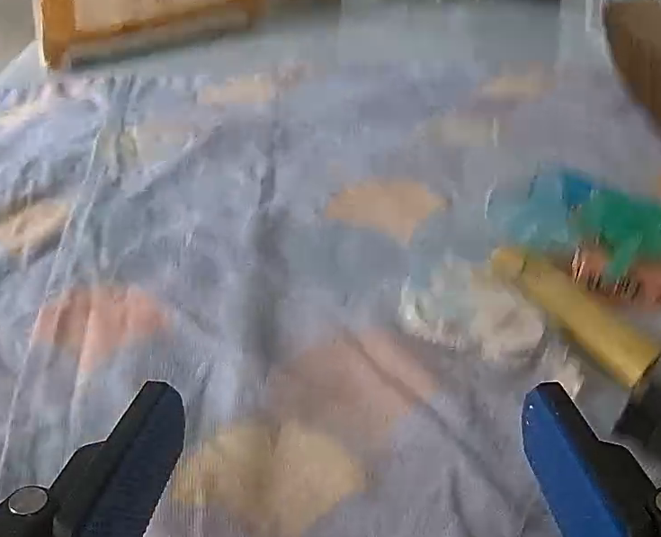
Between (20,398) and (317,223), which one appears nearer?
(20,398)

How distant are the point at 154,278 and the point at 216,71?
217mm

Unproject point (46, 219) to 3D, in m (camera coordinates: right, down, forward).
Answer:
(-0.137, -0.022, 0.241)

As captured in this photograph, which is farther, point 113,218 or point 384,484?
point 113,218

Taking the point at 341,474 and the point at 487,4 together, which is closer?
the point at 341,474

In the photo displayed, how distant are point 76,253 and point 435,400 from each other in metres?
0.160

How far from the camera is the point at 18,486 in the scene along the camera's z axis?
0.143 m

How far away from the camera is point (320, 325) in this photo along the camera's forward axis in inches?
7.89

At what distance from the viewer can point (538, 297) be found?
0.657 ft

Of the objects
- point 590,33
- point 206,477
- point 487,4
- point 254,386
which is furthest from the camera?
point 487,4

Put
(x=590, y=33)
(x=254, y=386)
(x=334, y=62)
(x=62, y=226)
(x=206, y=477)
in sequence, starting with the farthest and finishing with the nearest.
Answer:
(x=590, y=33), (x=334, y=62), (x=62, y=226), (x=254, y=386), (x=206, y=477)

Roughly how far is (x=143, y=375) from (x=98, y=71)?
29.5cm

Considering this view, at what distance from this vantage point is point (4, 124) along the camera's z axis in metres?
0.315

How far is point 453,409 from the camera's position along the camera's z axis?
174mm

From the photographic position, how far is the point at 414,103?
337 millimetres

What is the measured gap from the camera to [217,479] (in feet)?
0.499

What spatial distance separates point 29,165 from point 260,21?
27.5cm

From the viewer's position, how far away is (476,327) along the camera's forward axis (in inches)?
7.16

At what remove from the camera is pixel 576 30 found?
1.693ft

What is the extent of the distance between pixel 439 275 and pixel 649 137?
0.234 m

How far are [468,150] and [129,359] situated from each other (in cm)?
21.0

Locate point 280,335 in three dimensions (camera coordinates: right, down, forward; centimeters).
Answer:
(-1.8, 2.4, 19.6)

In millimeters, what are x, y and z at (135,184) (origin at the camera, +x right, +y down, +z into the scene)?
(-98, -41, 262)
